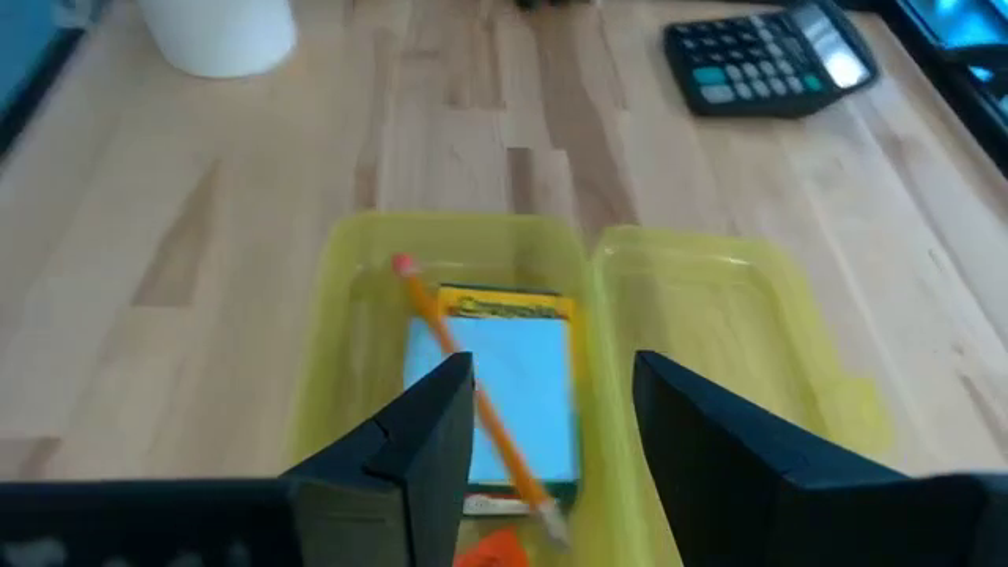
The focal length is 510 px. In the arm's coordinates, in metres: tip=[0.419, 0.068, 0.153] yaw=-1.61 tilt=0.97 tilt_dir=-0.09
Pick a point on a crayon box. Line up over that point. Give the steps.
Crayon box: at (501, 304)
Going straight down, the gripper lands at: (507, 510)
Error right in the image ≈ -0.006 m
Error up in the image ≈ 0.097 m
Image right, in the arm's axes = (cos(yaw), sin(yaw)) = (cos(-1.61), sin(-1.61)) = (-0.039, -0.999)
Image up, in the arm's axes = (-sin(yaw), cos(yaw)) = (0.999, -0.039)
Move = error right · image right + error up · image up = -0.006 · (-0.039, -0.999) + 0.097 · (0.999, -0.039) = (0.097, 0.002) m
New position = tip + move = (0.419, 0.068) + (0.097, 0.002) = (0.516, 0.070) m
Distance to move = √(0.097² + 0.002²) = 0.097 m
Lined up already (within 0.02 m)? 0.097 ≥ 0.02, so no
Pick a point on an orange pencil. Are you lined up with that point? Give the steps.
Orange pencil: at (498, 433)
Going straight down, the gripper lands at: (507, 510)
Error right in the image ≈ -0.006 m
Error up in the image ≈ 0.028 m
Image right, in the arm's axes = (cos(yaw), sin(yaw)) = (cos(-1.61), sin(-1.61)) = (-0.039, -0.999)
Image up, in the arm's axes = (-sin(yaw), cos(yaw)) = (0.999, -0.039)
Move = error right · image right + error up · image up = -0.006 · (-0.039, -0.999) + 0.028 · (0.999, -0.039) = (0.028, 0.005) m
New position = tip + move = (0.419, 0.068) + (0.028, 0.005) = (0.447, 0.073) m
Distance to move = √(0.028² + 0.005²) = 0.028 m
Lined up (within 0.02 m)? 0.028 ≥ 0.02, so no
